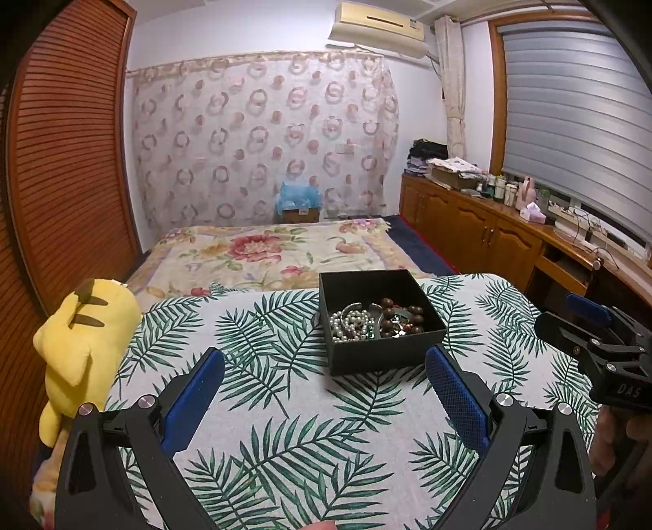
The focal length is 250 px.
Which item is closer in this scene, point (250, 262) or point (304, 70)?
point (250, 262)

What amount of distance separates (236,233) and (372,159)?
1398 millimetres

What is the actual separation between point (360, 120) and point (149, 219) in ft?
6.733

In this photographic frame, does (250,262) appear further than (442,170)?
No

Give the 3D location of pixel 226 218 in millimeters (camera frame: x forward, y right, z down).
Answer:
(2013, -857, -510)

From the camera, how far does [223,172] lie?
181.8 centimetres

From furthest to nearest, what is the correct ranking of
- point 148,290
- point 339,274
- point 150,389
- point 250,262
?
point 250,262 → point 148,290 → point 339,274 → point 150,389

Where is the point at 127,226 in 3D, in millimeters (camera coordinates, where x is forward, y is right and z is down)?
(942, -990, -258)

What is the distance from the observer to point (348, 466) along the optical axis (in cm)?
17.3

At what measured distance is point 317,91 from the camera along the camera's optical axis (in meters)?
1.655

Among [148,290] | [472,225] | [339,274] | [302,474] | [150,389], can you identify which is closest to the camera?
[302,474]

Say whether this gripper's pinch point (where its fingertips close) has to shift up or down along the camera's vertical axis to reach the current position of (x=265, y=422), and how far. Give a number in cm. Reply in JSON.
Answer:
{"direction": "down", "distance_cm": 10.6}

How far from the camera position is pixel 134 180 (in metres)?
1.585

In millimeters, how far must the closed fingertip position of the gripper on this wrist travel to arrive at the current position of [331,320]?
193

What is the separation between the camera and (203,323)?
322 mm

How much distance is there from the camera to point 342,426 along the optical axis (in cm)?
21.0

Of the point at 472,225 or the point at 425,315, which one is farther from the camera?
the point at 472,225

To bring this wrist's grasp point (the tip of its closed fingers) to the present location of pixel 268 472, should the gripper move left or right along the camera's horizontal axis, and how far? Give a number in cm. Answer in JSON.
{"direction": "left", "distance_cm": 4.9}

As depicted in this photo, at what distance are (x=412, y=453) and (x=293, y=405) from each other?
128 mm

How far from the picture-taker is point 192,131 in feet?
5.124

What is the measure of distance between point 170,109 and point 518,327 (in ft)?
7.853

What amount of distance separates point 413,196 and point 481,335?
6.677ft

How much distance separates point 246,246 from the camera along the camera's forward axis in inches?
47.49

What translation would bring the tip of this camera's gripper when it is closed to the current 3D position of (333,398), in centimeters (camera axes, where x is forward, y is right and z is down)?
(10.7, 0.8, 8.9)

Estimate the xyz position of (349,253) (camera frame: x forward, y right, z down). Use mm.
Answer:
(1168, 109, -114)

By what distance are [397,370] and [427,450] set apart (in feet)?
0.341

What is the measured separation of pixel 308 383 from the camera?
0.253 m
